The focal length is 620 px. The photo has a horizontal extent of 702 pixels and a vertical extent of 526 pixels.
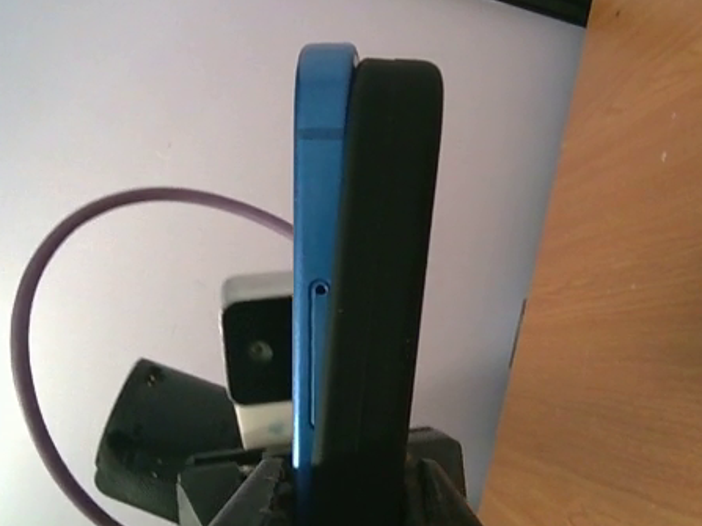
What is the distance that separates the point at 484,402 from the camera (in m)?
0.760

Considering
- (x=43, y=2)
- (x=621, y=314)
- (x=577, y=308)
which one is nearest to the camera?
(x=621, y=314)

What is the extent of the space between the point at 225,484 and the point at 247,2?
71.0cm

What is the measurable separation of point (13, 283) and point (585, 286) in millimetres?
627

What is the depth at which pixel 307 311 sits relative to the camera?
7.4 centimetres

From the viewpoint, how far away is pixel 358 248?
0.228 ft

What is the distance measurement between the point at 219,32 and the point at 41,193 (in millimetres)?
292

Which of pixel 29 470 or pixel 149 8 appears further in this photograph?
pixel 149 8

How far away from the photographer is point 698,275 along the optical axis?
40.9 cm

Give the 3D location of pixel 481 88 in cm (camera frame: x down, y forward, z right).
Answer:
(-22.5, 80.0, 16.8)

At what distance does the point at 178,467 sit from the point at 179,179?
52.0 centimetres

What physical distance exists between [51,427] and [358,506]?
73.7cm

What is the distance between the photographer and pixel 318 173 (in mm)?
71

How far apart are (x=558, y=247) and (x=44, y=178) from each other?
0.594m

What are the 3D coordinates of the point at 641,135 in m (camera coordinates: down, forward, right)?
(-0.111, 0.539, 0.254)

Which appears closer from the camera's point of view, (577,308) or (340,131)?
(340,131)

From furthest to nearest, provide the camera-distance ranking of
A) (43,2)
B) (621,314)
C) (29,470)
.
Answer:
1. (43,2)
2. (29,470)
3. (621,314)

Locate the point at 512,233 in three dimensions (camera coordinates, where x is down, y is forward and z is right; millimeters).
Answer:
(-38, 786, 205)

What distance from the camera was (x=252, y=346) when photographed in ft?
0.674

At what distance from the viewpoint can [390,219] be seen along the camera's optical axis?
0.069 meters

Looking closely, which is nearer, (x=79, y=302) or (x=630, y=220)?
(x=630, y=220)

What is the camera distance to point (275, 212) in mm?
755

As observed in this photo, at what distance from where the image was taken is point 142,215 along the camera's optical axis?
0.734 m
